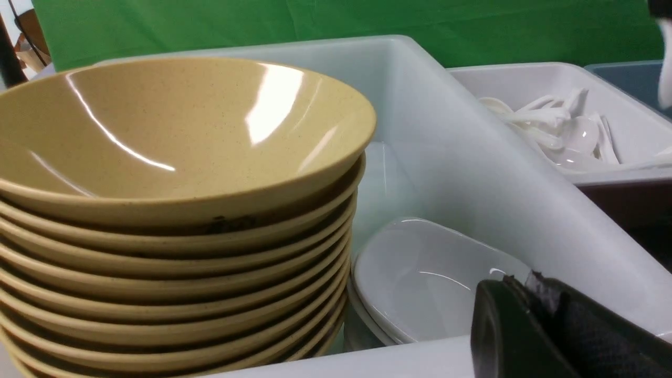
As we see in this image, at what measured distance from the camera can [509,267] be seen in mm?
349

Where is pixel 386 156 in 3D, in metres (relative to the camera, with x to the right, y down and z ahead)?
(0.068, -0.054, 0.665)

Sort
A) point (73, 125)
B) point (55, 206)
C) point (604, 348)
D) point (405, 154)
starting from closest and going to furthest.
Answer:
1. point (604, 348)
2. point (55, 206)
3. point (73, 125)
4. point (405, 154)

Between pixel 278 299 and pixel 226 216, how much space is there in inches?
2.36

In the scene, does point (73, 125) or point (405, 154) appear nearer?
point (73, 125)

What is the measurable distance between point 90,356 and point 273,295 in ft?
0.28

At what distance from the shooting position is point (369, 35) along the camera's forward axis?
654 mm

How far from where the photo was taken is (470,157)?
1.450ft

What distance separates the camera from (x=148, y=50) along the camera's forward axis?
631 millimetres

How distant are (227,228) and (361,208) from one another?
0.35 metres

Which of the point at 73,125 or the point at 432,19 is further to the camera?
the point at 432,19

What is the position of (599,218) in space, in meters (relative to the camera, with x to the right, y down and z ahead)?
(0.165, 0.015, 0.300)

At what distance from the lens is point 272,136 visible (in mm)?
347

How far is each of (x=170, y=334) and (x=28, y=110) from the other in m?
0.18

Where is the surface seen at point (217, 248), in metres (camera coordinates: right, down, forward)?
(-0.054, 0.024, 0.213)

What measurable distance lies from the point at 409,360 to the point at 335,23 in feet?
1.72

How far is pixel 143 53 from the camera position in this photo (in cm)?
63.4

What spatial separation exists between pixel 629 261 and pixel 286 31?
0.50 meters

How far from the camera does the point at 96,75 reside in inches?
13.29

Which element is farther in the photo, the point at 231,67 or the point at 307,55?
the point at 307,55

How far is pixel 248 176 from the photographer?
1.118 feet

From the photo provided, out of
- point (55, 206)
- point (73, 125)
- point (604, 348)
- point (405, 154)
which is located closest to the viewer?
point (604, 348)

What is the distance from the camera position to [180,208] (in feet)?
0.63
